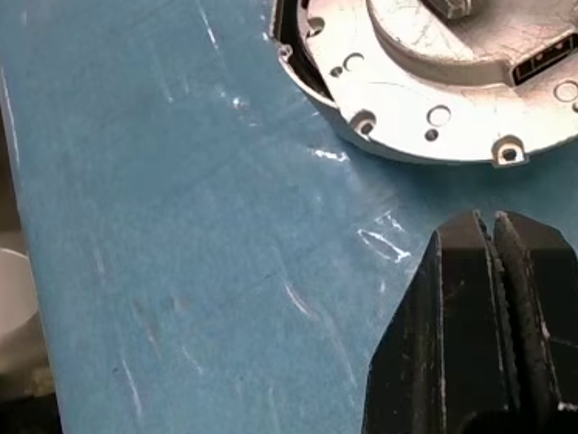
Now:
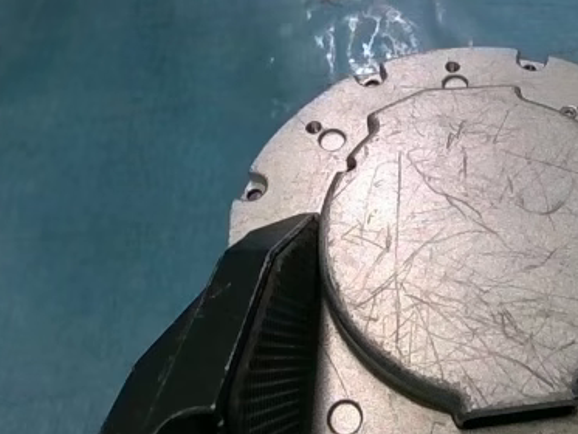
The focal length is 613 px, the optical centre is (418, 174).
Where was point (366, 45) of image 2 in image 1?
out of view
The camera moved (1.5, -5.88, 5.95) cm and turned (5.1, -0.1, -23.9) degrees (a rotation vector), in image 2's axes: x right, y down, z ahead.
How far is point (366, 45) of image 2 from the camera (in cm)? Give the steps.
In image 1: out of view, so can't triangulate
Depth by eye ~ 18.6 cm
